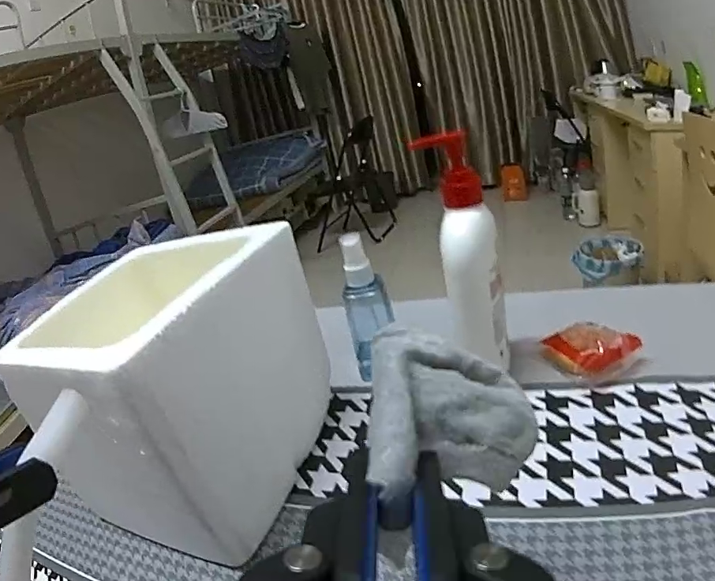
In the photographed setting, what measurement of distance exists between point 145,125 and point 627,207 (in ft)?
7.828

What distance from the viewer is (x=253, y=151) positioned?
11.984ft

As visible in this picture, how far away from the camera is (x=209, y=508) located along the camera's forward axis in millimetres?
243

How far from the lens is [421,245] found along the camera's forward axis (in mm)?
2843

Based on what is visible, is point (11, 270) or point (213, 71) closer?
point (11, 270)

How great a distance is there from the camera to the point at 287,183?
323.0cm

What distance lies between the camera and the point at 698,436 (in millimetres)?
261

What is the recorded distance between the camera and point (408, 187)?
153.35 inches

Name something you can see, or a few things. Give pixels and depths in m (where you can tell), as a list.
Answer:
- red plastic packet (590, 349): 0.347 m
- black-and-white houndstooth cloth (709, 434): 0.259 m
- small clear blue spray bottle (365, 308)
- grey knitted sock (440, 418): 0.121 m

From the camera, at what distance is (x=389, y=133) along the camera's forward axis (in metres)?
3.737

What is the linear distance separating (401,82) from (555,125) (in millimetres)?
1265

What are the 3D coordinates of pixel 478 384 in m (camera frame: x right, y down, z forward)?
(0.034, 0.026, 0.132)

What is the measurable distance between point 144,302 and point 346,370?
196mm

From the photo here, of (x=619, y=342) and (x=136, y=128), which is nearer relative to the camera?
(x=619, y=342)

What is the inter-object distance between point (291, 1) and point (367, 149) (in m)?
1.484

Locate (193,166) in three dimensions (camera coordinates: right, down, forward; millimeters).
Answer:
(-1275, -975, 3544)

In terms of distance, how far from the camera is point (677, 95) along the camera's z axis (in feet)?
4.611

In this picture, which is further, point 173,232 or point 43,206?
point 43,206
